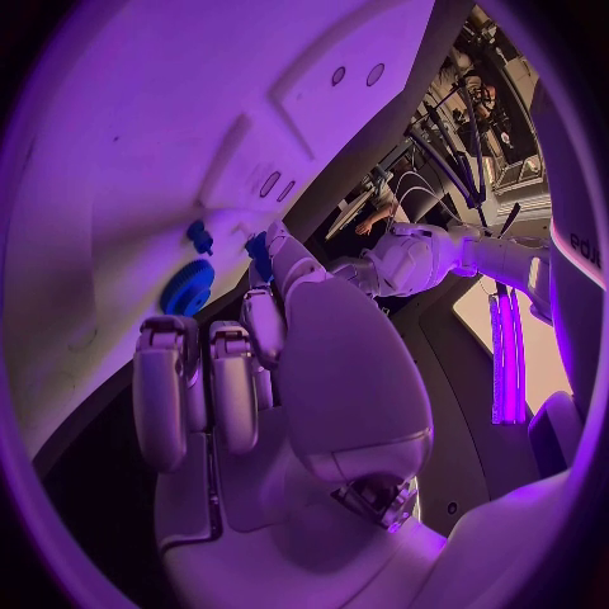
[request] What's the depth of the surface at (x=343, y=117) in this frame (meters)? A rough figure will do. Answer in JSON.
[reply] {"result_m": 0.12}
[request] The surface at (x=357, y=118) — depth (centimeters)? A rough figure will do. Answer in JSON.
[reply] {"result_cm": 14}
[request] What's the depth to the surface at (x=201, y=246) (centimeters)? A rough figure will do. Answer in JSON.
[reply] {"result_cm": 11}
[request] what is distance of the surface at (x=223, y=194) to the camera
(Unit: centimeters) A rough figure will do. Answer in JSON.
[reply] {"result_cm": 10}
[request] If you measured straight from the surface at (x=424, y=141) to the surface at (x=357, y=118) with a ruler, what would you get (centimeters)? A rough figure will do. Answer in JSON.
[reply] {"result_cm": 50}
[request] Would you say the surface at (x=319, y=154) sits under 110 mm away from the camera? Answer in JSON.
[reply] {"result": false}
